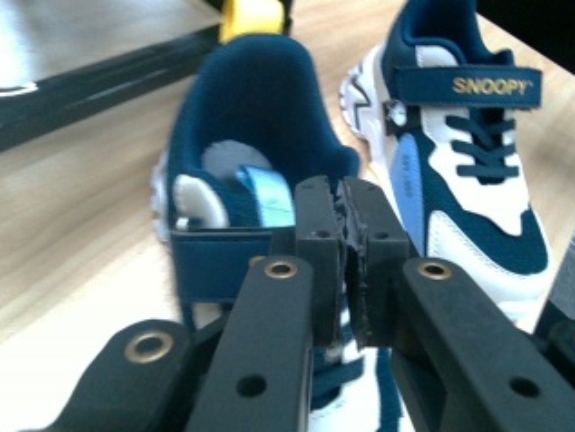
> Point to the strap lettering.
(x=492, y=84)
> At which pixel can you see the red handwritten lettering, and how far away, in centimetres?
no red handwritten lettering visible
> Would you say the point at (x=410, y=126) lies more than 30 centimetres from where the camera is?
no
> How far into the scene is the point at (x=24, y=204), counting from the camera?
20.6 centimetres
